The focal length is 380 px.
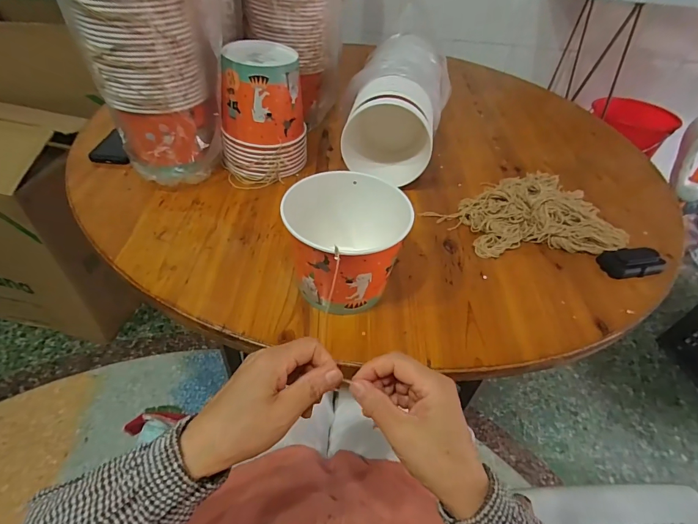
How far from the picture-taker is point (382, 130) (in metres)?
0.768

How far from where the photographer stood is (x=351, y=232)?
583 mm

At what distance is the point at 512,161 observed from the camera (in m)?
0.858

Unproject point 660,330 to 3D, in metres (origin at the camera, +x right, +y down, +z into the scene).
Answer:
(1.259, 0.275, 1.524)

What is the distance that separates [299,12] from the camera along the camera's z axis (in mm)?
701

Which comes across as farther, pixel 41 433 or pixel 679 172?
pixel 679 172

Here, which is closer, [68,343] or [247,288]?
[247,288]

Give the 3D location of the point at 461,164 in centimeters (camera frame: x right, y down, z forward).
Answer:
(25.0, -21.4, 83.4)

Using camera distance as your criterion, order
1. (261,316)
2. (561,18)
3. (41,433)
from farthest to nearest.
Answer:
(561,18) → (41,433) → (261,316)

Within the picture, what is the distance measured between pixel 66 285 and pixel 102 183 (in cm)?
64.3

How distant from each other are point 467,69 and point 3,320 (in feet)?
5.936

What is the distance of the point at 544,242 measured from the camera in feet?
2.137

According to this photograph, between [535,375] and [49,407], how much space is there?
5.154 feet

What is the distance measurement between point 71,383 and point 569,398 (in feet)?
5.347

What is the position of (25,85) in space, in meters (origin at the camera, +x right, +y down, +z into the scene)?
(-1.174, -0.641, 1.370)

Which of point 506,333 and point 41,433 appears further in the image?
point 41,433

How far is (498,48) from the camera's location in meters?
1.602

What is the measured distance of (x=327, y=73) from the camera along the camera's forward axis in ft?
2.774

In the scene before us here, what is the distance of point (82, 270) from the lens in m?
1.136

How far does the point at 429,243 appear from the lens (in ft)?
2.091

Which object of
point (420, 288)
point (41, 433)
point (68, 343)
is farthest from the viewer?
point (68, 343)

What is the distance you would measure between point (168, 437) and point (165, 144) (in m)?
0.541

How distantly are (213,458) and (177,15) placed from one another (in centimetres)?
59.6
